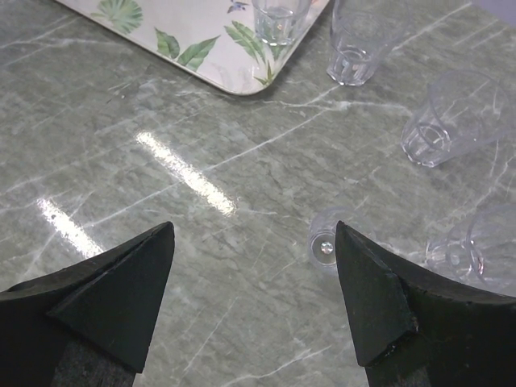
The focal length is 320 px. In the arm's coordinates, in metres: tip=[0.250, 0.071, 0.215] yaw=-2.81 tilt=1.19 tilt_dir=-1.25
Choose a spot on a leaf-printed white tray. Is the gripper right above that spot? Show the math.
Leaf-printed white tray: pixel (205, 36)
Spot straight below the gripper: (255, 267)
Error right in the image: about -0.072 m
Error up in the image: about 0.302 m
Image right, in the arm's axes = (cos(yaw), sin(yaw)) = (cos(-2.81), sin(-2.81)) = (-0.946, -0.326)
Image up, in the arm's axes = (-sin(yaw), cos(yaw)) = (0.326, -0.946)
Move = error right * image right + error up * image up = -0.072 * (-0.946, -0.326) + 0.302 * (0.326, -0.946) = (0.167, -0.262) m
Goal = tip + move = (0.250, 0.071) + (0.167, -0.262) = (0.417, -0.191) m
Length of the move = sqrt(0.167^2 + (-0.262)^2) = 0.311 m
Lined up (within 0.02 m)? 0.311 >= 0.02, so no
